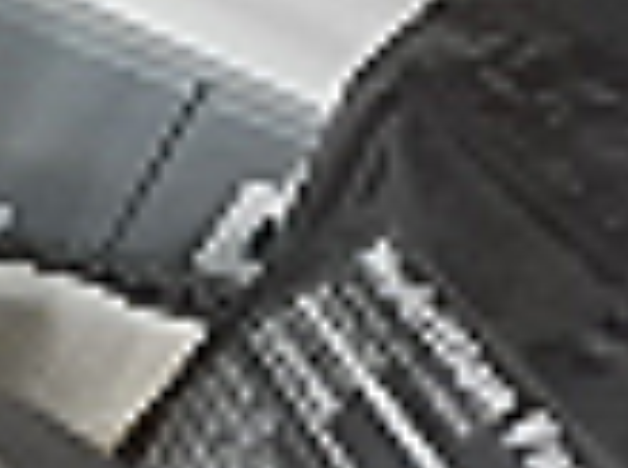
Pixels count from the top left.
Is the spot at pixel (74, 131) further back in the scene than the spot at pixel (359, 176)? Yes
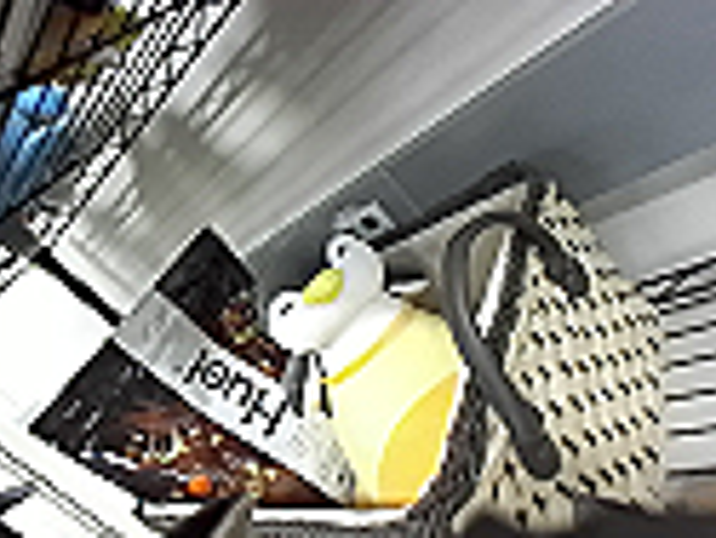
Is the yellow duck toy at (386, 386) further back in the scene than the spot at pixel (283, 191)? No
